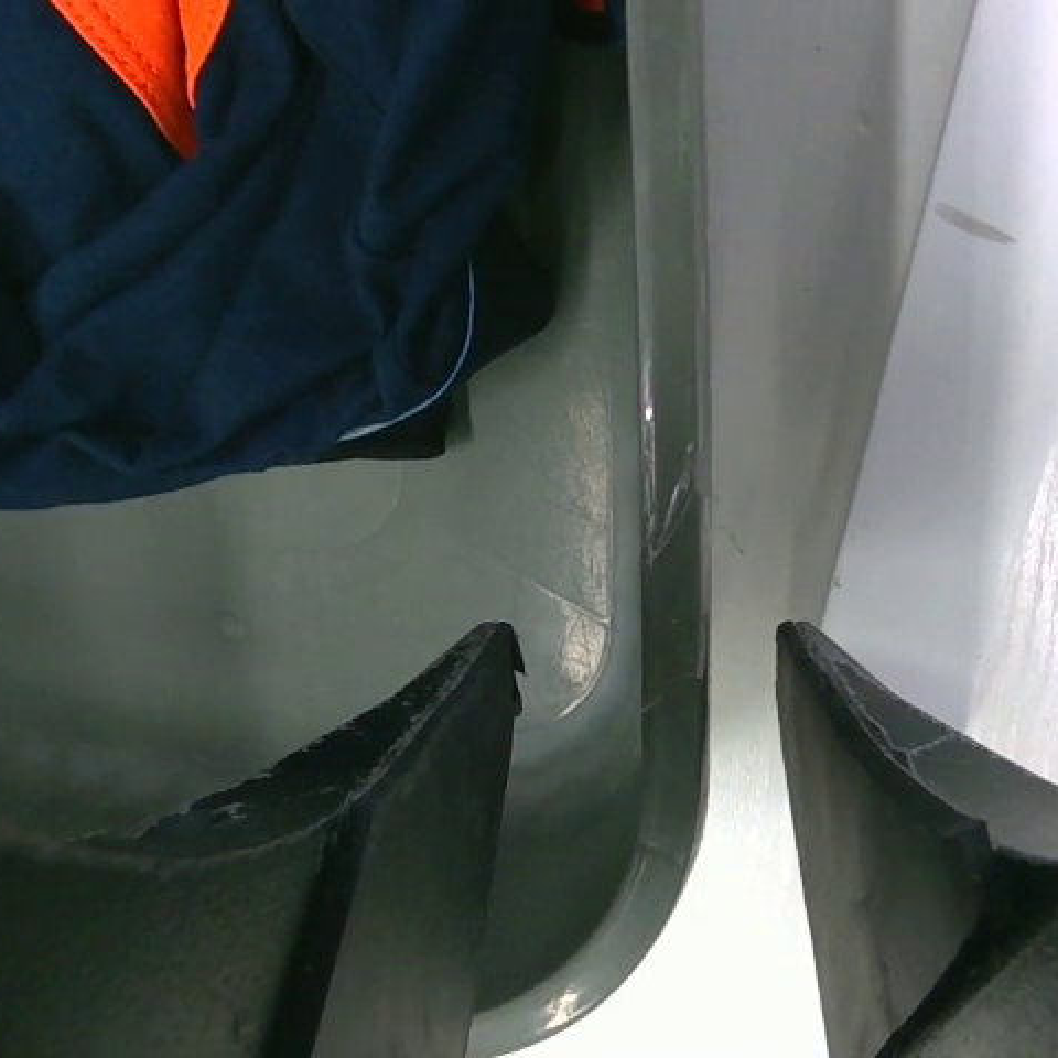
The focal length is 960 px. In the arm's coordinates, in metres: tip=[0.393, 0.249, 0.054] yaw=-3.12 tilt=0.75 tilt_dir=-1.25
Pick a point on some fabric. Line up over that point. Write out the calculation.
Fabric: at (93, 318)
Spot straight below the gripper: (699, 578)
Error right in the image ≈ -0.097 m
Error up in the image ≈ 0.050 m
Image right, in the arm's axes = (cos(yaw), sin(yaw)) = (cos(-3.12), sin(-3.12)) = (-1.000, -0.022)
Image up, in the arm's axes = (-sin(yaw), cos(yaw)) = (0.022, -1.000)
Move = error right × image right + error up × image up = -0.097 × (-1.000, -0.022) + 0.050 × (0.022, -1.000) = (0.098, -0.048) m
Target = tip + move = (0.393, 0.249) + (0.098, -0.048) = (0.491, 0.201) m
Length of the move = √(0.098² + (-0.048)²) = 0.109 m
Lined up to begin with (within 0.02 m)? 0.109 ≥ 0.02, so no
